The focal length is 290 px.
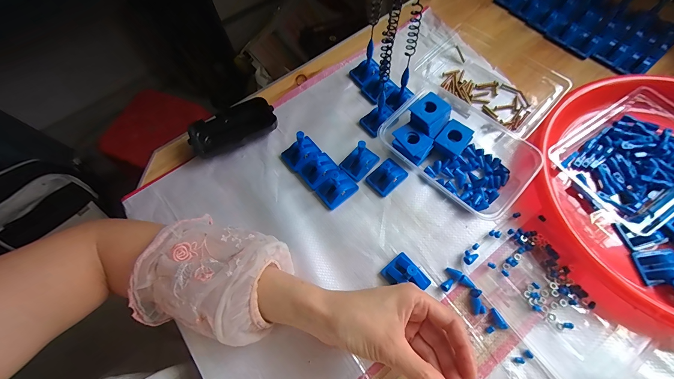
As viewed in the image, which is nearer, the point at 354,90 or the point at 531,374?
the point at 531,374

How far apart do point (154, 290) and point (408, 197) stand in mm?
283

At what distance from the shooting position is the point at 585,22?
447mm

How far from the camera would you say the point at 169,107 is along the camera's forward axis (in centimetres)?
103.5

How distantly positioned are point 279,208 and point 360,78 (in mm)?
228

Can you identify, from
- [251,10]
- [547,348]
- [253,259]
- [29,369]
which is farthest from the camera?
[251,10]

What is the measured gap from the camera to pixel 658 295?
0.307m

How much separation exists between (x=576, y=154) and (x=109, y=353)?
669mm

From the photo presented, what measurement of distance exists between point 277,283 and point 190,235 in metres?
0.099

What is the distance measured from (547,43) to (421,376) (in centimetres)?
50.6

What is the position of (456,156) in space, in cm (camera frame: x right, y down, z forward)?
(14.9, -4.1, 36.6)

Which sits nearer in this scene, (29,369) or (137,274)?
(137,274)

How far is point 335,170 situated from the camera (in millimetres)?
370

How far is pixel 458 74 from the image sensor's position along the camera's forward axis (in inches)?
17.13

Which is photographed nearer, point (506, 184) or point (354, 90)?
point (506, 184)

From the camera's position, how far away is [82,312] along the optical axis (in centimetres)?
25.6

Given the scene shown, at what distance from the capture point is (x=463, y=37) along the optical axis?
46.5cm

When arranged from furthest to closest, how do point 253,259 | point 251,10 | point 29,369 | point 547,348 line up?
point 251,10 > point 29,369 > point 547,348 > point 253,259

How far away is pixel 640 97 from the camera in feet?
1.201

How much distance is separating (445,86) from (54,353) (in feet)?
2.040

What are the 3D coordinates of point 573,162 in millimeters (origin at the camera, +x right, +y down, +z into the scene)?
(292, -34, 363)

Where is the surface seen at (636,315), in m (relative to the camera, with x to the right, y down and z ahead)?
(0.304, 0.127, 0.299)

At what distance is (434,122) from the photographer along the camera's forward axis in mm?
360
